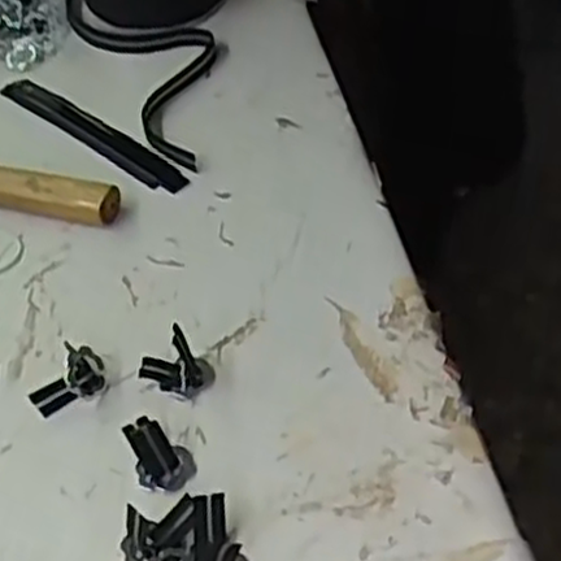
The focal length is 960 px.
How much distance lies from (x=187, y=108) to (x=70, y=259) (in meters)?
0.142

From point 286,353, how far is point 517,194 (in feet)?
3.676

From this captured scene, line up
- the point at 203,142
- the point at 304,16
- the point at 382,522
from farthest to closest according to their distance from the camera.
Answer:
1. the point at 304,16
2. the point at 203,142
3. the point at 382,522

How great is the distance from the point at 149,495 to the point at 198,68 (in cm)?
32.8

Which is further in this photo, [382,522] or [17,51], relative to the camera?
[17,51]

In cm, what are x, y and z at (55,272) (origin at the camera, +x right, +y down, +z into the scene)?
(-12.1, -0.4, 52.0)

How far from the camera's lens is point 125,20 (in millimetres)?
702

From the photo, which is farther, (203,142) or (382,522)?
(203,142)

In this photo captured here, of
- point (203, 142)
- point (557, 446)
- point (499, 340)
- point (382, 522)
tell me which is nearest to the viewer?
point (382, 522)

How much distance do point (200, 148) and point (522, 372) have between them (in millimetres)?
925

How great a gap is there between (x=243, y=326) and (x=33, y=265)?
12.9 centimetres

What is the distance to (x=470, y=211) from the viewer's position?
1490 millimetres

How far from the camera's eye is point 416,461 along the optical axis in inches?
16.30

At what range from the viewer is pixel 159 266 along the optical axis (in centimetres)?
51.9

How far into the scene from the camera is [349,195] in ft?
1.771

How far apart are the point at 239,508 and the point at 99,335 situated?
130 mm

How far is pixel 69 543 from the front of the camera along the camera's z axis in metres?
0.401

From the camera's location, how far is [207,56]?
0.654 meters

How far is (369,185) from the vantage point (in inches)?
21.63

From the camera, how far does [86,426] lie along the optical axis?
0.447 metres

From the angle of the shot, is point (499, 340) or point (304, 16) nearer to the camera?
point (304, 16)

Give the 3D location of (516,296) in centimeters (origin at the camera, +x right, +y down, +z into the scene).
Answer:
(37.2, 2.6, 150.7)

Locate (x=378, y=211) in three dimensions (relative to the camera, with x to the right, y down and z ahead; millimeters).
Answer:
(54, -38, 534)
